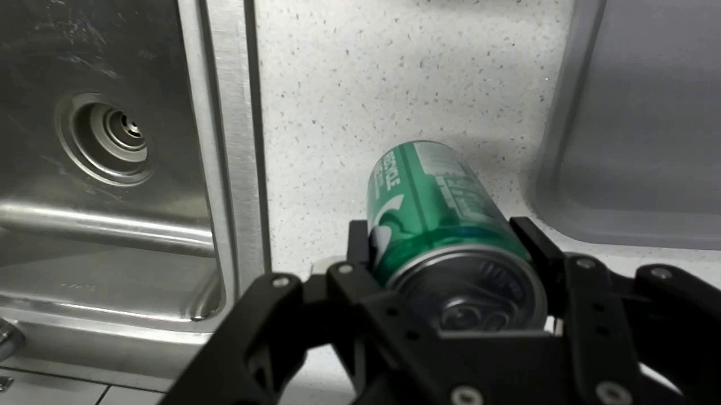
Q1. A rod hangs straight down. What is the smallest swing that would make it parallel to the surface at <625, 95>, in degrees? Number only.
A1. 89

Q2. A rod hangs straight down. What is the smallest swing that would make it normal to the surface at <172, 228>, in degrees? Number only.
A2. 33

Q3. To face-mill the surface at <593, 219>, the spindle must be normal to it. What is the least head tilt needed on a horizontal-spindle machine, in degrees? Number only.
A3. 48

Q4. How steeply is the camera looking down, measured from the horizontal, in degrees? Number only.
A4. 56

